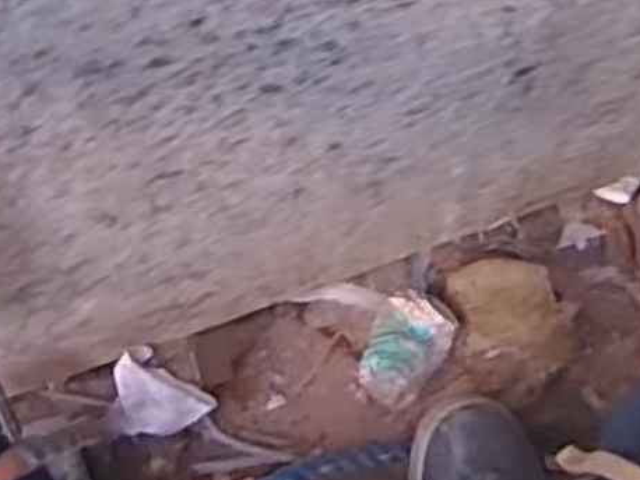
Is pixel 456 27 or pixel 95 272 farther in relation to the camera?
pixel 95 272

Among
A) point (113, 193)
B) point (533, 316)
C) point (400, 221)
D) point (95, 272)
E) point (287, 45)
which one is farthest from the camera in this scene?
point (533, 316)

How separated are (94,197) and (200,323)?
259 millimetres

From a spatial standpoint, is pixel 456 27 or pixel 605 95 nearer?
pixel 456 27

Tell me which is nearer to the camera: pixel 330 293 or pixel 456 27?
pixel 456 27

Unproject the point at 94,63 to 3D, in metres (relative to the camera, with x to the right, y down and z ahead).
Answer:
(-0.100, -0.078, 0.484)

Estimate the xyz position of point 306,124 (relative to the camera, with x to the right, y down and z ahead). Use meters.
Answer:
(-0.007, -0.064, 0.607)

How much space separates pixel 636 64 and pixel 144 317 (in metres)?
0.379

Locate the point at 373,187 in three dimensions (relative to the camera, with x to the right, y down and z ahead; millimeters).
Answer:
(35, -34, 717)

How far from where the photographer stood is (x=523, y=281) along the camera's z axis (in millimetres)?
873

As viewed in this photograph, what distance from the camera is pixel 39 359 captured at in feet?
2.547

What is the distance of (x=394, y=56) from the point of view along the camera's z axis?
57.2cm

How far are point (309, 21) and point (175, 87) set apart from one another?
0.236 ft

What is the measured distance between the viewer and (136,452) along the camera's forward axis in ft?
2.879

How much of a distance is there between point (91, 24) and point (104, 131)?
8.9 centimetres

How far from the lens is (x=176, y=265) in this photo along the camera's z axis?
71.6 cm

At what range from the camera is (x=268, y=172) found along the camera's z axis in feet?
2.103

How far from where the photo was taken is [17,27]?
44.3 centimetres

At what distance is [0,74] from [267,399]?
49.2 centimetres

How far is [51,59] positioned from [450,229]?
42.9cm

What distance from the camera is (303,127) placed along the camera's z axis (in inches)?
23.97

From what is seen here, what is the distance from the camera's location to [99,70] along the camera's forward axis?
1.605 ft

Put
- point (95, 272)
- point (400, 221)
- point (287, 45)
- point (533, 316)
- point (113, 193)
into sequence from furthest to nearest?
point (533, 316), point (400, 221), point (95, 272), point (113, 193), point (287, 45)
